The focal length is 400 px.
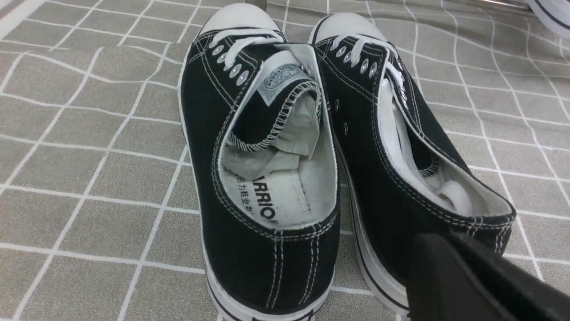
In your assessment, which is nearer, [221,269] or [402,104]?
[221,269]

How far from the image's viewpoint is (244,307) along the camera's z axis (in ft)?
0.614

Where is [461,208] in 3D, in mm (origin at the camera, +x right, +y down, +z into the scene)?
(92, 23, 212)

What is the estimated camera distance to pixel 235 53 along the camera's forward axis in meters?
0.245

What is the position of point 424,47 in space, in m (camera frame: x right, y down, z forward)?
(0.147, -0.126, 0.434)

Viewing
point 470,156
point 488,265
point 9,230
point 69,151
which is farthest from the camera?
point 470,156

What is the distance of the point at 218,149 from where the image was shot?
0.198 m

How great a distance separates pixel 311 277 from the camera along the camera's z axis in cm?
17.4

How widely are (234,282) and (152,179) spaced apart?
4.54 inches

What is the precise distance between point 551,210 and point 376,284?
162 millimetres

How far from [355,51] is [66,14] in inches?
11.65

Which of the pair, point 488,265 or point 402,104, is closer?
point 488,265

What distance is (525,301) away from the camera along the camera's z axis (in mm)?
86

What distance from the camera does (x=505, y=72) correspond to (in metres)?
0.427

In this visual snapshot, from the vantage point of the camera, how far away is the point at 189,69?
27.5cm

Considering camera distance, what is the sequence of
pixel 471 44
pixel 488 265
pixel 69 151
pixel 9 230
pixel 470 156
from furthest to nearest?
pixel 471 44
pixel 470 156
pixel 69 151
pixel 9 230
pixel 488 265

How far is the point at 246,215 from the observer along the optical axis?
0.162 meters

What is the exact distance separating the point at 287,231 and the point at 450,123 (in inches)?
9.76

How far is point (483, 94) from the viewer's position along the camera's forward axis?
15.35 inches

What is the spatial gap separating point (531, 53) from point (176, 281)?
46.2 cm

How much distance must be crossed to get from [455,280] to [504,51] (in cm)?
44.7

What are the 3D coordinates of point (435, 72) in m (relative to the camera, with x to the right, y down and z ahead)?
(0.149, -0.093, 0.406)

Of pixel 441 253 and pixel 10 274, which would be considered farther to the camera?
pixel 10 274
